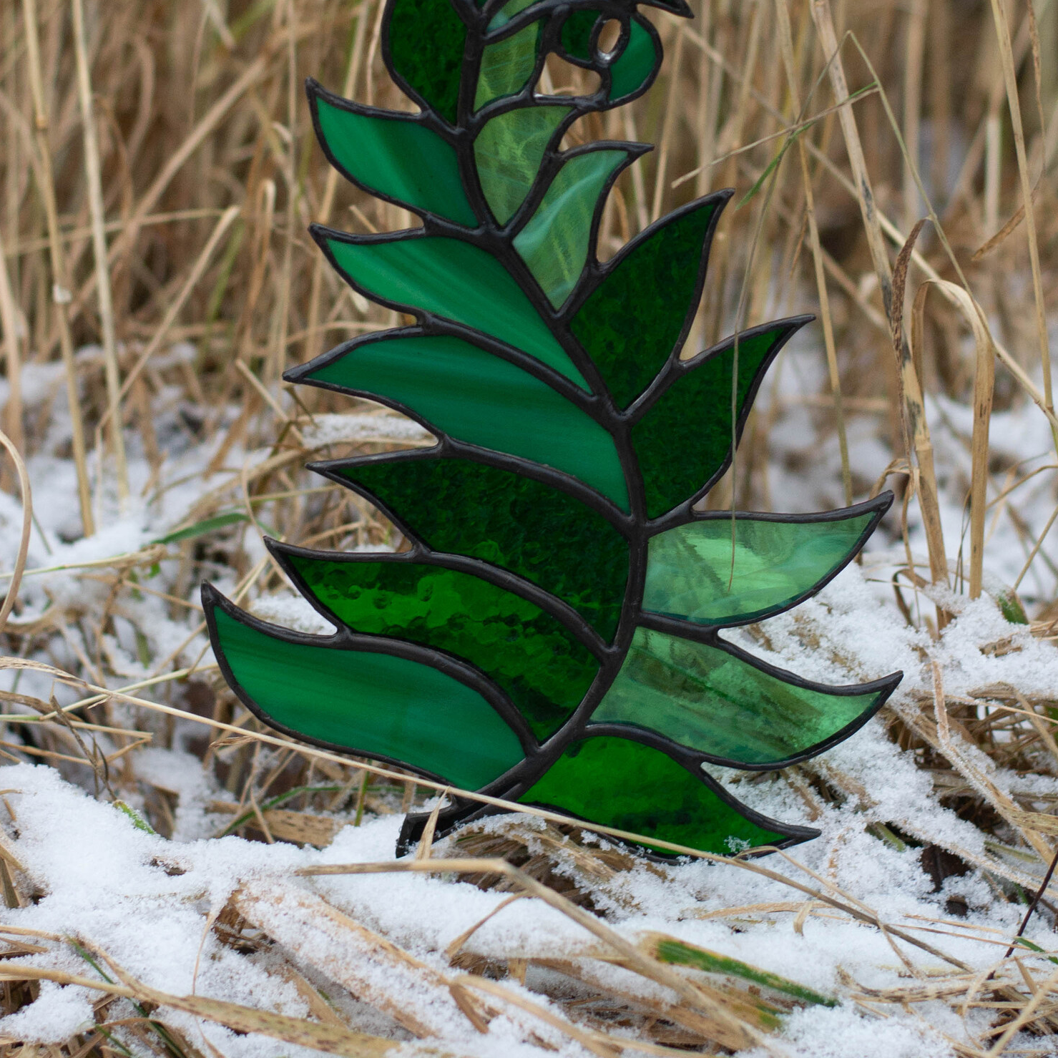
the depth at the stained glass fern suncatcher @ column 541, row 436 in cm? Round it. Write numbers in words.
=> fifty-one centimetres
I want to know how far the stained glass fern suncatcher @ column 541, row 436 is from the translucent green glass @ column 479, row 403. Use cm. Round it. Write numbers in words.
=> two centimetres
